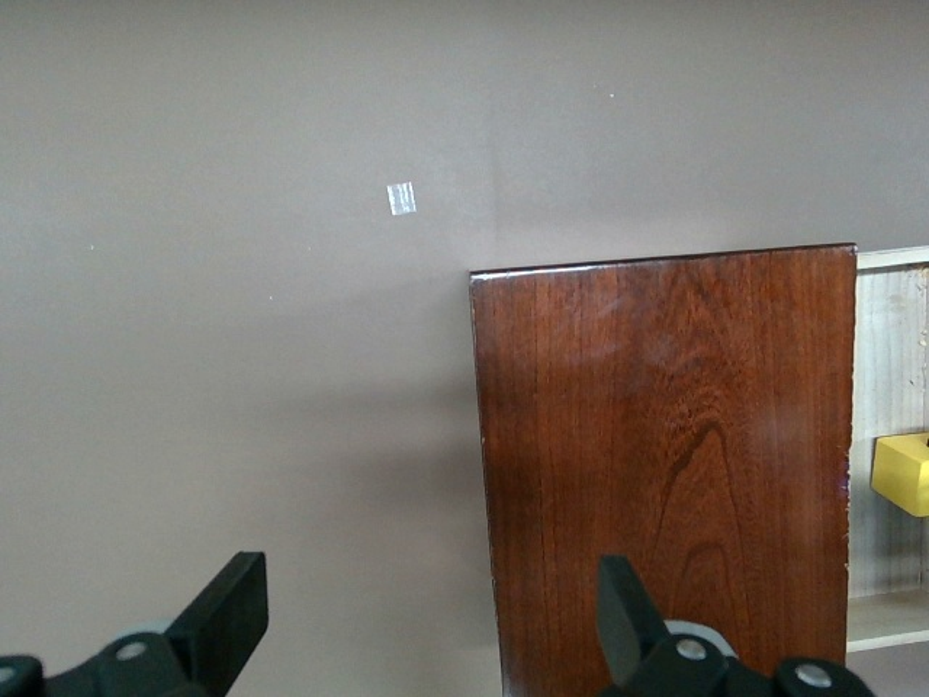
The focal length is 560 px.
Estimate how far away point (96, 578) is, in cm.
61.4
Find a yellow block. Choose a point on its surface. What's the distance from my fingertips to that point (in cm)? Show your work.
Where the fingertips would meet: pixel (433, 567), depth ≈ 16.4 cm
Yellow block: pixel (902, 456), depth ≈ 46.4 cm
Forward = object depth − fingertip depth = 46.4 − 16.4 = 30.0 cm
Right of the fingertips ≈ 37.1 cm
Down from the fingertips ≈ 2.3 cm
Straight-line distance = √(forward² + right² + down²) = √(30.0² + 37.1² + 2.3²) = 47.8 cm
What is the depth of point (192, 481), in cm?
60.0
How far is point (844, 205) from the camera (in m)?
0.568
